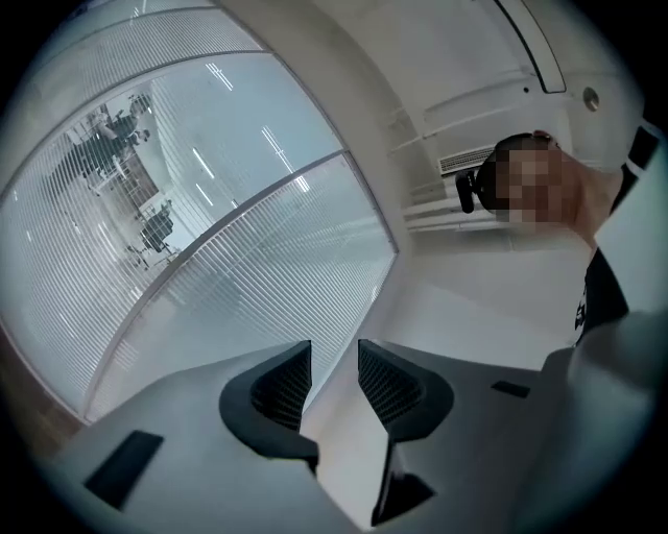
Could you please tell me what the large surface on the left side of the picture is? It is a big panelled window or partition with a ribbed, see-through look.
Please determine whether the spot at <394, 224> is closer to the camera than the spot at <437, 307>. Reply YES or NO. NO
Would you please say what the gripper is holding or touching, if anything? Nothing; it's empty.
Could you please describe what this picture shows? A tilted fisheye view from a gripper with two black ribbed fingers shows a pale room with a ribbed glass partition on the left and, on the right, a person whose face is blurred out.
Now determine: the point at <210, 245> or the spot at <425, 299>, which is farther from the camera? the spot at <425, 299>
